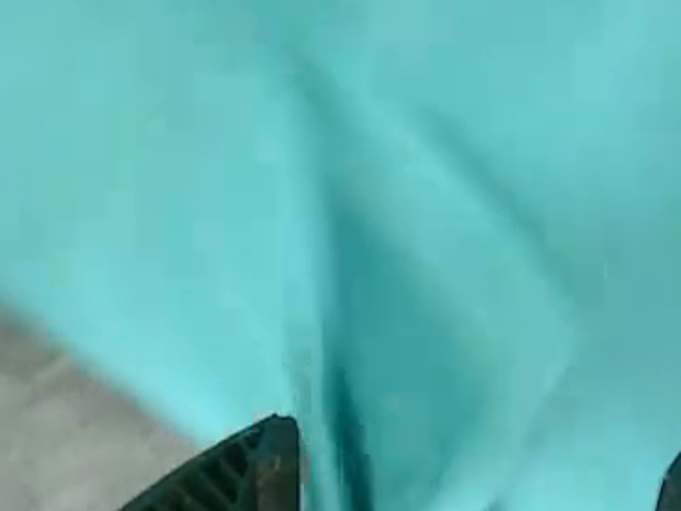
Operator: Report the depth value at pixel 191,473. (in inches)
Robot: 4.2 inches.
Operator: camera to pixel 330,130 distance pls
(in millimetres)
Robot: 120 millimetres.
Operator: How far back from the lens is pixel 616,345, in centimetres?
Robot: 13.5 centimetres.
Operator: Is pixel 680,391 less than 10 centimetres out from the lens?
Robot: No.
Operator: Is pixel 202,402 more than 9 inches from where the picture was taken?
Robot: No.
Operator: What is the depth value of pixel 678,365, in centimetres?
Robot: 13.7 centimetres.
